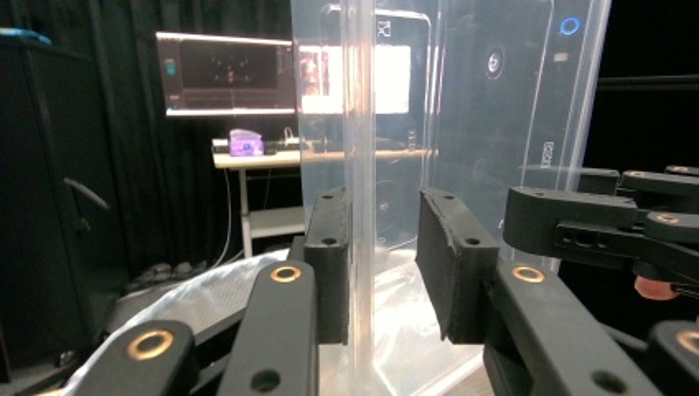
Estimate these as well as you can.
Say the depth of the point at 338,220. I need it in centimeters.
8.9 cm

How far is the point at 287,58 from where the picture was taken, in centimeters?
176.1 cm

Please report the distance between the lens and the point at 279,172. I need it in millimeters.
2046 mm

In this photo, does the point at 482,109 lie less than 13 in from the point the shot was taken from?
yes

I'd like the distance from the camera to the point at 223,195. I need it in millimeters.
1982 mm

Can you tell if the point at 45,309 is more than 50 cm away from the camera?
yes

